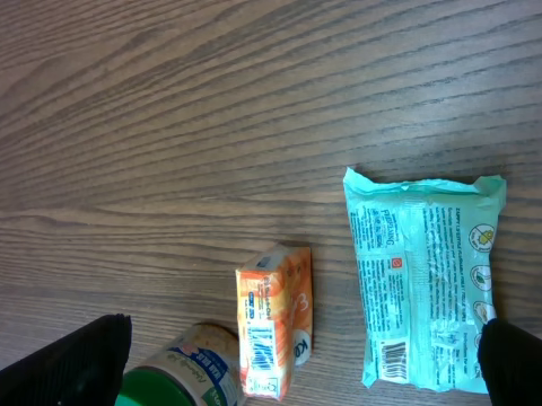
### To keep the barcode at (393,351) from colliding with the orange packet at (276,275), which sideways direction in the image should it not be moved, left or right?
Left.

### Looking from the bottom of the picture upward, is the green lid at (153,388) seen later than the orange packet at (276,275)?
No.

### If the image were mirrored left-to-right, which side would the barcode at (393,351) be on relative to the green lid at (153,388), right or left?
Left.

### Scrolling through this picture from its upper end, which of the orange packet at (276,275) or the green lid at (153,388) do you come across first?
The orange packet.

### Suppose something hits the orange packet at (276,275) on the side next to the green lid at (153,388). Does the orange packet at (276,275) move left or right in the image?
Right.

